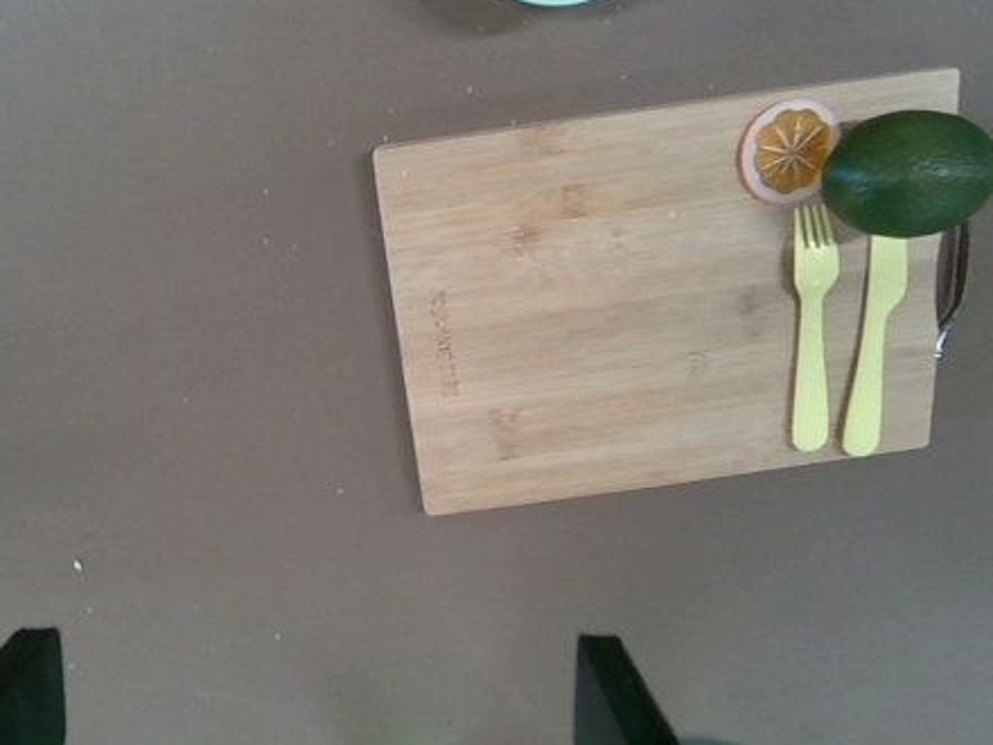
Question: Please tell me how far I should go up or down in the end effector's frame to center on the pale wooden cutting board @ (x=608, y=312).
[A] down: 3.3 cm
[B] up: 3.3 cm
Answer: B

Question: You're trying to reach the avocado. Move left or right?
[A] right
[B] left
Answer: A

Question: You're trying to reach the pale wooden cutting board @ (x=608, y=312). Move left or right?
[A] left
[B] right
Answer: B

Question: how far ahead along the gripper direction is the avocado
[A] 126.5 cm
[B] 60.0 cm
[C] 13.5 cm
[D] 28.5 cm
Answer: D

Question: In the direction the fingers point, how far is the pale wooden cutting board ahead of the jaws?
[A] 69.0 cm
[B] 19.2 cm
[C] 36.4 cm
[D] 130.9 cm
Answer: C

